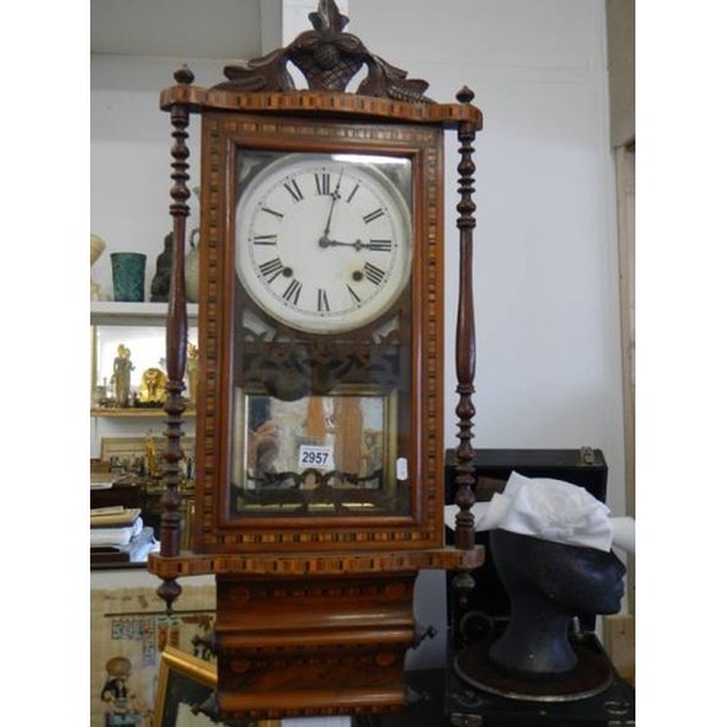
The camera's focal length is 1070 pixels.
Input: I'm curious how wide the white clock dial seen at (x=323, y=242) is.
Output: 0.21 m.
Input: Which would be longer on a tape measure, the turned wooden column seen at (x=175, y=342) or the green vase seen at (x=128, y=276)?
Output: The turned wooden column.
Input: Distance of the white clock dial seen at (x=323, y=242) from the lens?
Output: 1.26 m.
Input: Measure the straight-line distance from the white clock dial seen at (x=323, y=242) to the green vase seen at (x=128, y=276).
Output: 0.90 m.
